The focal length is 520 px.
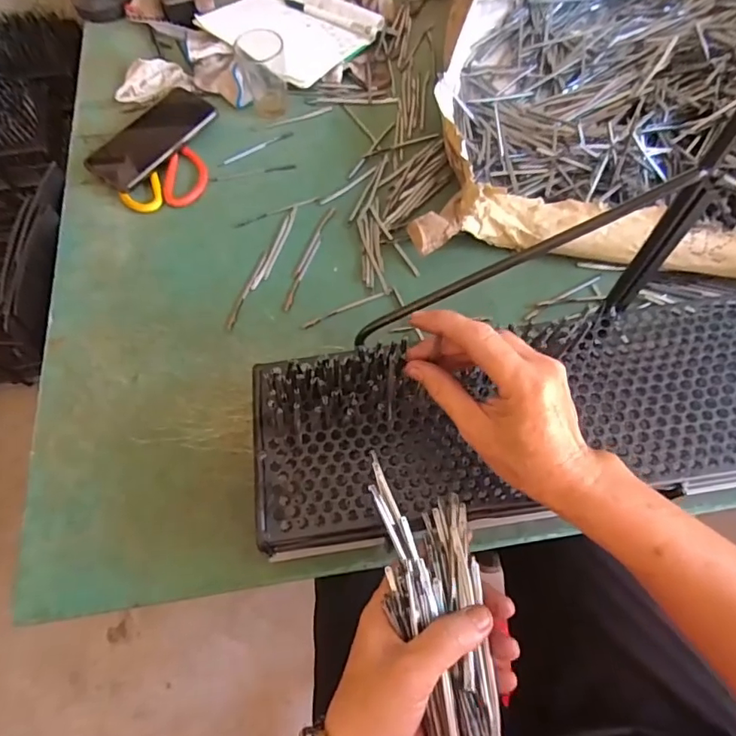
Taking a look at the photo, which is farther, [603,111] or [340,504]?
[603,111]

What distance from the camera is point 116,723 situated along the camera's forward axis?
935mm

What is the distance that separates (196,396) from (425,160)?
383mm

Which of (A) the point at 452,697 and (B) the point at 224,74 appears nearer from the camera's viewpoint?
(A) the point at 452,697

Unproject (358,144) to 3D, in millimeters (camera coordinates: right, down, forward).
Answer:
(-12, -276, 638)

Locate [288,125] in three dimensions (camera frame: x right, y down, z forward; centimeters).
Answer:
(-10.3, -31.4, 66.6)

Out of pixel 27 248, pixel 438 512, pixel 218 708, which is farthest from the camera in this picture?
pixel 218 708

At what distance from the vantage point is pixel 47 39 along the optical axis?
0.979 meters

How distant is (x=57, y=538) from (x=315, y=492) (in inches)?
9.93

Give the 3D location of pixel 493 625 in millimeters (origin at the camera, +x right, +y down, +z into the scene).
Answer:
(72, 148, 297)

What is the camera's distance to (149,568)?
1.425 ft

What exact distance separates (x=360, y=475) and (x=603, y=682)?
326 millimetres

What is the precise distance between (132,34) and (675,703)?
39.25 inches

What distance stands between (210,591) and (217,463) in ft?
0.357

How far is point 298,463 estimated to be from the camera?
38.2 centimetres

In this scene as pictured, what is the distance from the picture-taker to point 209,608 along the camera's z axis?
39.62 inches

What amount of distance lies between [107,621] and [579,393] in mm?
980

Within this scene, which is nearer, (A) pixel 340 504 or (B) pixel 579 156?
(A) pixel 340 504

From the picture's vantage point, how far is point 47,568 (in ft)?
1.442

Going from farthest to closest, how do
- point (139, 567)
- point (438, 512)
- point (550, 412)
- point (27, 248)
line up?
1. point (27, 248)
2. point (139, 567)
3. point (438, 512)
4. point (550, 412)

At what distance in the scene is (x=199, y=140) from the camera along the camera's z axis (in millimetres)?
652

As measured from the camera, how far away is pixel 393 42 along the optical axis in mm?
718

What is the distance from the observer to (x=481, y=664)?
0.972ft
